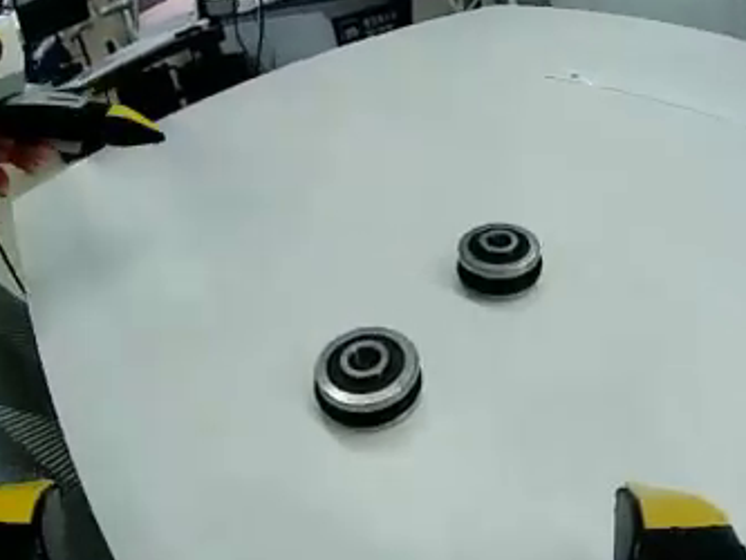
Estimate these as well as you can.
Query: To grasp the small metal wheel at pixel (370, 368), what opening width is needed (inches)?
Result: My estimate is 1.7 inches.
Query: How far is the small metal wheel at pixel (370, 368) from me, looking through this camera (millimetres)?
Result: I'd estimate 184 millimetres.
